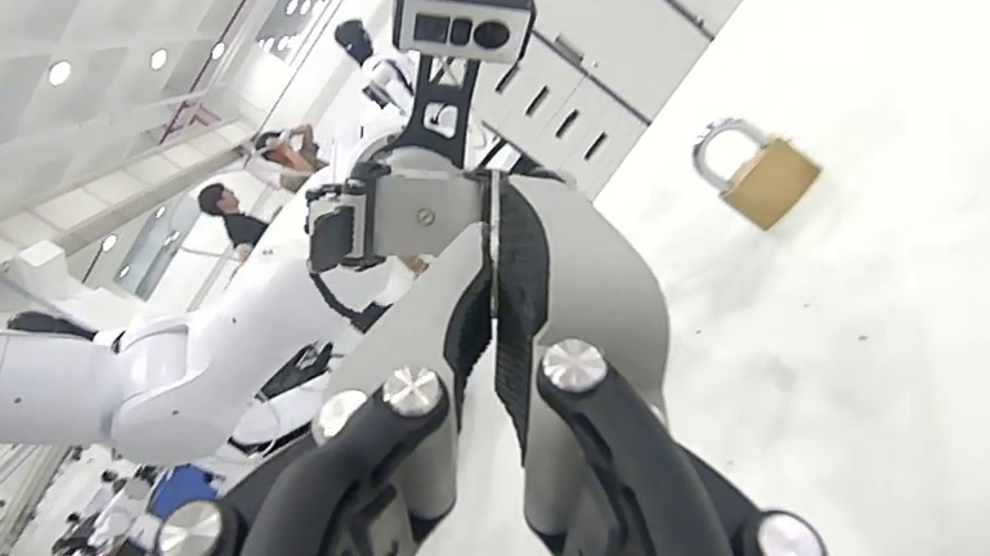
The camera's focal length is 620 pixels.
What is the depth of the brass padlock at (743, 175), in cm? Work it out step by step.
Real size: about 4.3 cm
Endpoints: (723, 201), (776, 135)
Size in pixels = sqrt((776 - 723)^2 + (201 - 135)^2) = 85 px
Depth = focal length * real size / size in pixels = 620 * 4.3 / 85 = 31.4 cm
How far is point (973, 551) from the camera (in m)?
0.164
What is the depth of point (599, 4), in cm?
216.3
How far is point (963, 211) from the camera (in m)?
0.230
